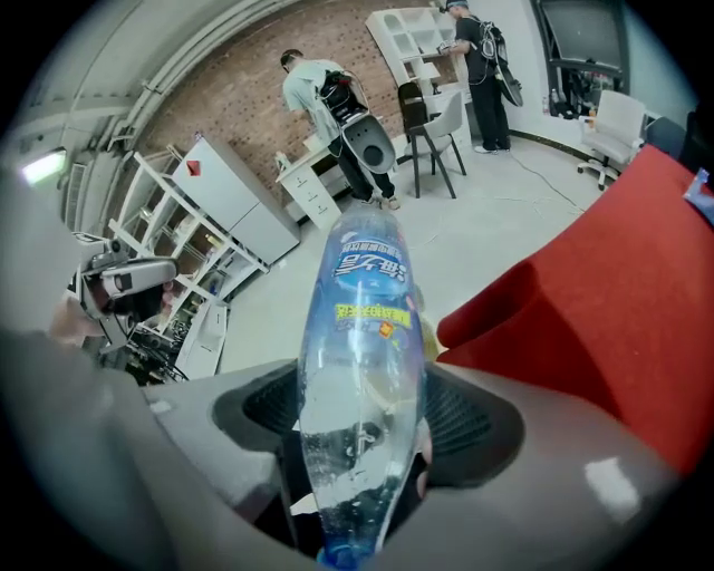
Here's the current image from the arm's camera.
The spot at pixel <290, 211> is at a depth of 2.2 meters.
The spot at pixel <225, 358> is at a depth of 1.5 meters.
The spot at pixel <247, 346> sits 1.4 meters from the camera.
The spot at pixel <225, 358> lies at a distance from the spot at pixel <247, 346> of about 0.4 meters.
